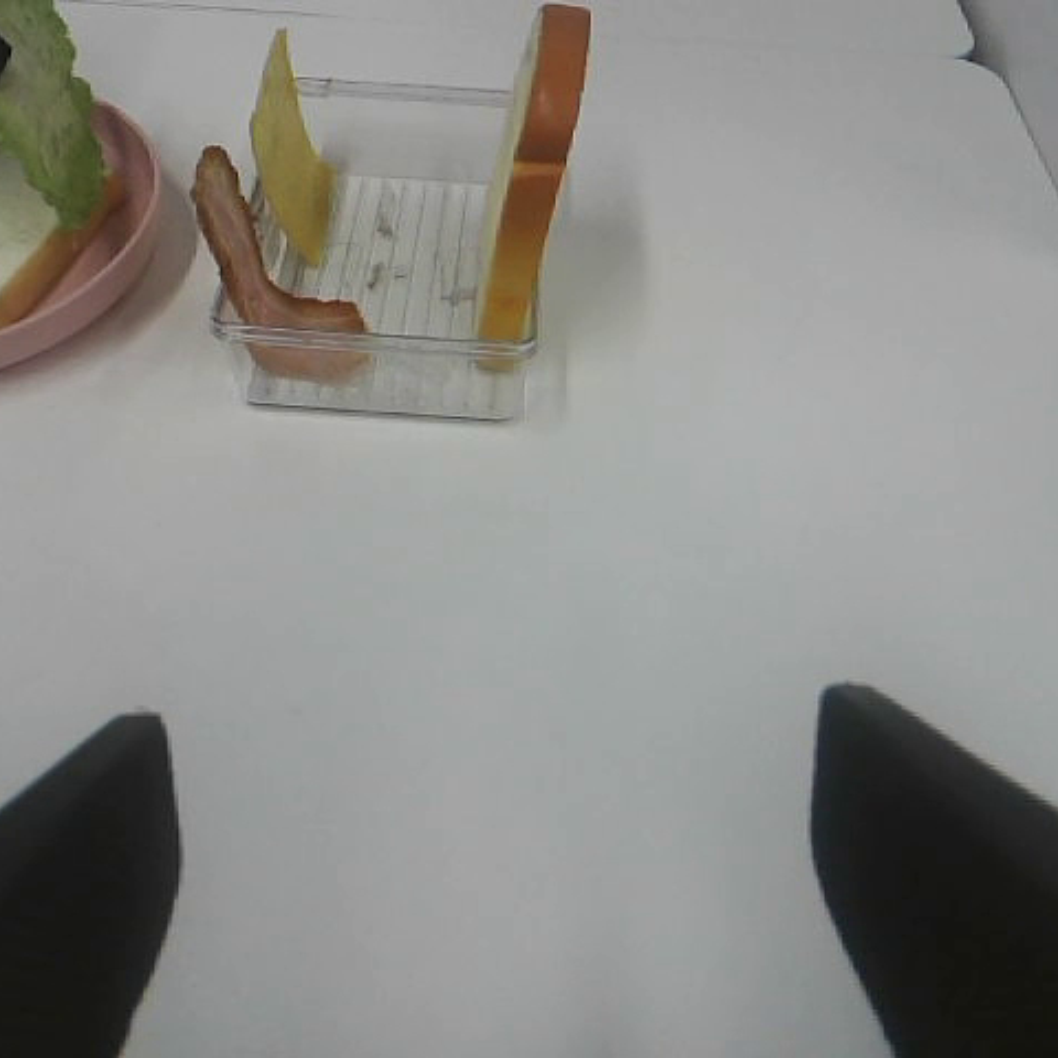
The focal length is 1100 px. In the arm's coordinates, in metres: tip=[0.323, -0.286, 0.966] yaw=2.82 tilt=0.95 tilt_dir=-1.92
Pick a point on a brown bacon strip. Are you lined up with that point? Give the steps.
Brown bacon strip: pixel (221, 208)
Spot straight below the gripper: (433, 1056)
Offset right in the image ≈ -0.088 m
Offset up in the image ≈ 0.296 m
Image right, in the arm's axes = (cos(yaw), sin(yaw)) = (cos(2.82), sin(2.82)) = (-0.949, 0.316)
Image up, in the arm's axes = (-sin(yaw), cos(yaw)) = (-0.316, -0.949)
Move = offset right × image right + offset up × image up = -0.088 × (-0.949, 0.316) + 0.296 × (-0.316, -0.949) = (-0.010, -0.309) m
Target = tip + move = (0.323, -0.286) + (-0.010, -0.309) = (0.313, -0.595) m
Length of the move = √((-0.010)² + (-0.309)²) = 0.309 m
Lined up (within 0.02 m)? 0.309 ≥ 0.02, so no
